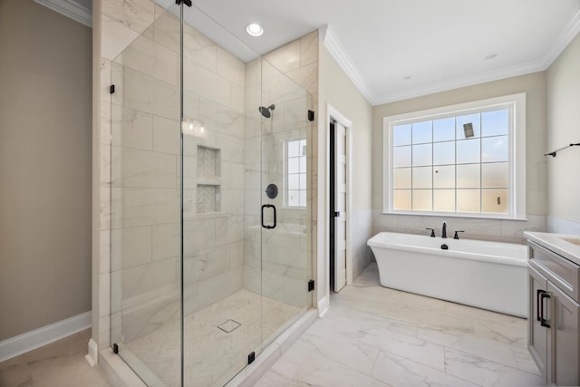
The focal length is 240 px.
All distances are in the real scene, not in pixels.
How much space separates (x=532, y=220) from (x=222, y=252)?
365cm

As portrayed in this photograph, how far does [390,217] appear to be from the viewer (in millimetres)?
3785

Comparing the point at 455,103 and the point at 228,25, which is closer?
the point at 228,25

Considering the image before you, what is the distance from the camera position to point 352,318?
7.39 feet

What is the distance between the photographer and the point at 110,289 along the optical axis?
1624 millimetres

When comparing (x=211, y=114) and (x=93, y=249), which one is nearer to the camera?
(x=93, y=249)

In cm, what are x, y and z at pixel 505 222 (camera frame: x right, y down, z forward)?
(277, 37, 304)

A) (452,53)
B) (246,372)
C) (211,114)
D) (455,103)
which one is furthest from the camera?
(455,103)

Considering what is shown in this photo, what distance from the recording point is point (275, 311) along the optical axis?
6.92 ft

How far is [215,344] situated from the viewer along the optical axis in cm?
169

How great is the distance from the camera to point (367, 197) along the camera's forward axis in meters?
3.70

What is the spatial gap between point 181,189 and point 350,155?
2.17 meters

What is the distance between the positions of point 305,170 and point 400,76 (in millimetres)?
2067

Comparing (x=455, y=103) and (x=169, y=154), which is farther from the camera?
(x=455, y=103)

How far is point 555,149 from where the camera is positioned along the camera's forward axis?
257 centimetres

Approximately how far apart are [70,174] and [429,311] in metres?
3.51

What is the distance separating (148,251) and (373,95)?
368 cm

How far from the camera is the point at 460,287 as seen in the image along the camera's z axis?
251cm

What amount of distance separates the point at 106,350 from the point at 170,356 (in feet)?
1.70

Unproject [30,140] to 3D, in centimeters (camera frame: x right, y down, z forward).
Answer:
(-195, -40, 177)

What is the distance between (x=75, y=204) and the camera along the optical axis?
1.98 metres

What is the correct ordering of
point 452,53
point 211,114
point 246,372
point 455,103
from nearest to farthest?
point 246,372
point 211,114
point 452,53
point 455,103

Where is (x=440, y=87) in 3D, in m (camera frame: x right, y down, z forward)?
(2.15, -1.51, 3.36)
